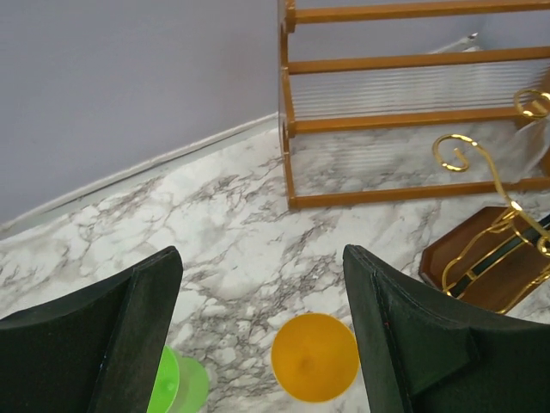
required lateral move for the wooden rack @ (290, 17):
Right.
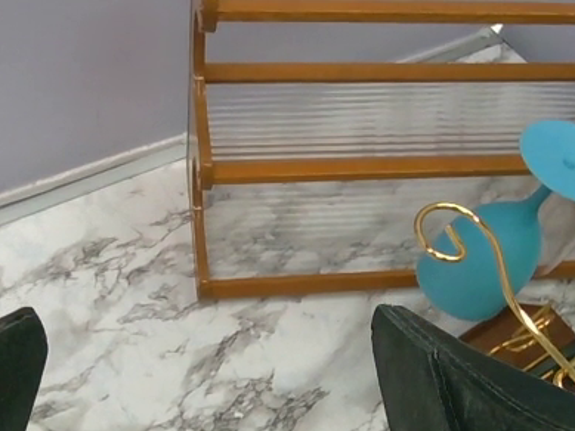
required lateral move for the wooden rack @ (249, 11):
Right.
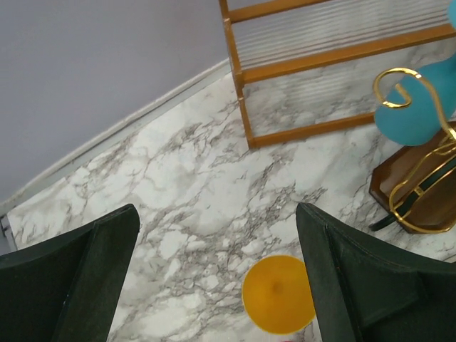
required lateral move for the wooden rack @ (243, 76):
Right.
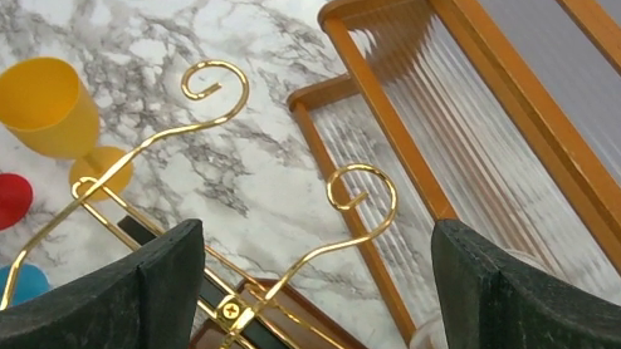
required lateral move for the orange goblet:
Left.
